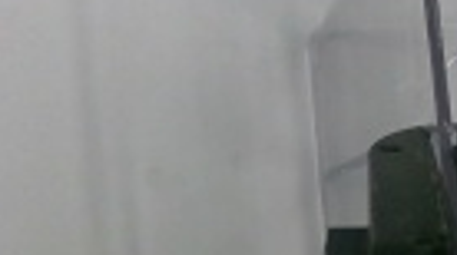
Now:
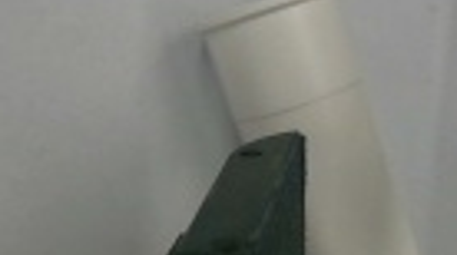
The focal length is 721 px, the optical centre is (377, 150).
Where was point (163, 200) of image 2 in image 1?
out of view
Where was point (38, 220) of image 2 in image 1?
out of view
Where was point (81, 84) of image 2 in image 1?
out of view
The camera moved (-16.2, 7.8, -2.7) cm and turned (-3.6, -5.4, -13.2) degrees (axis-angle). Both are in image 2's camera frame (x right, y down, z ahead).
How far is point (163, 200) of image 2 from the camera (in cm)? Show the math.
Same point in image 1: out of view, so can't triangulate
Depth by eye ~ 13.8 cm
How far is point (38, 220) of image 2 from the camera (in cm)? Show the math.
Same point in image 1: out of view, so can't triangulate
Depth by eye ~ 12.9 cm
